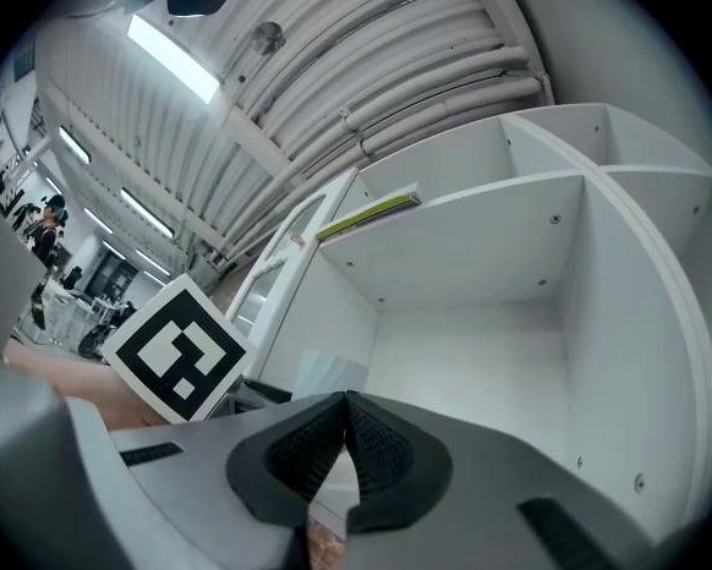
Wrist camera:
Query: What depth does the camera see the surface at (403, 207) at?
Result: 232 millimeters
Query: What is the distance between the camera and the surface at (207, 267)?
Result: 2820 millimeters
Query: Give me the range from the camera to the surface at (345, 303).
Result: 362 millimeters
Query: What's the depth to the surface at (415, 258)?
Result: 287 millimeters
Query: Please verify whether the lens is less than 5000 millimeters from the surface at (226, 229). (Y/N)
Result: Y
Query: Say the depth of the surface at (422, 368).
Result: 327 millimeters
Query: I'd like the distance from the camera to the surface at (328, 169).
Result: 1088 millimeters
